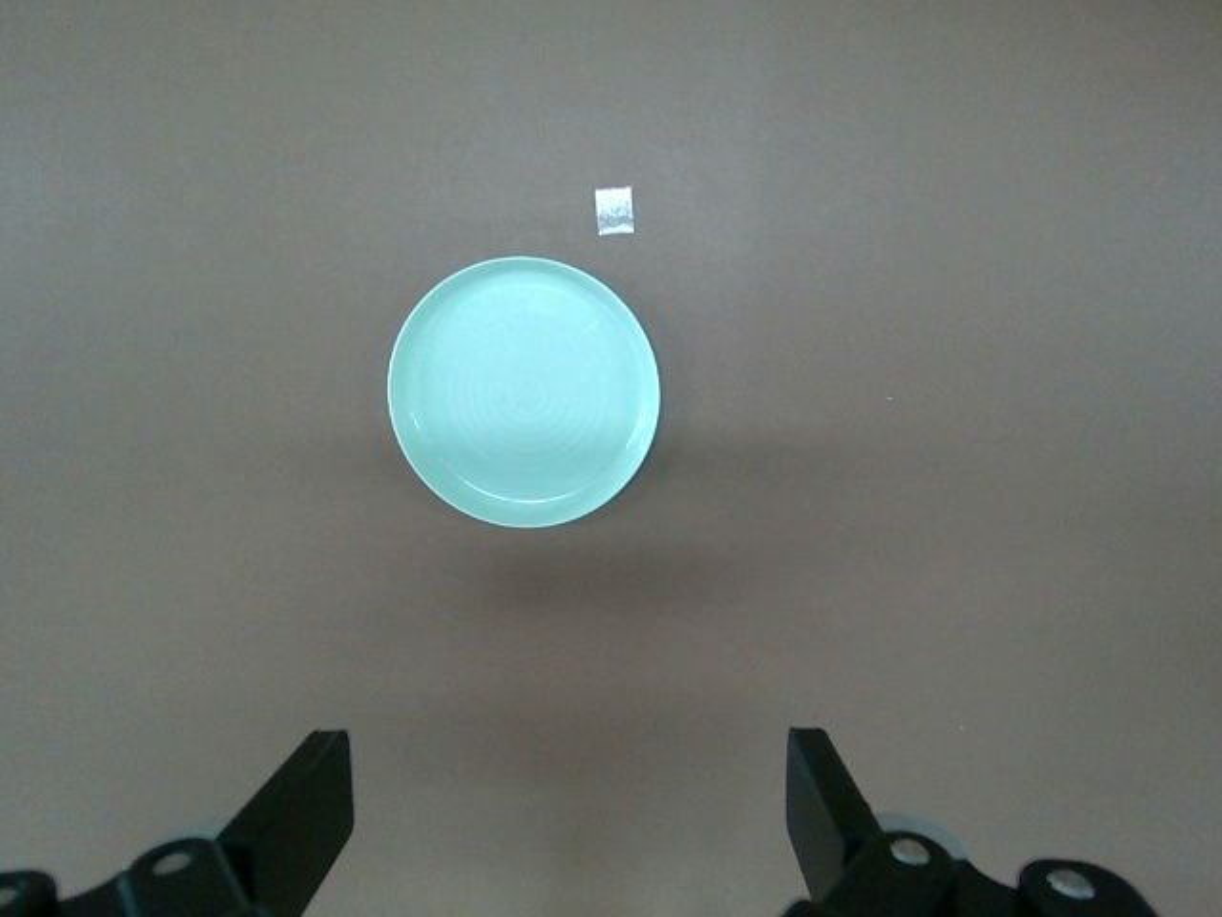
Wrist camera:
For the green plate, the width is 18.4 cm.
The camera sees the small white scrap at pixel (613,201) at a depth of 49.0 cm.
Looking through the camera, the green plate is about 51.4 cm away.
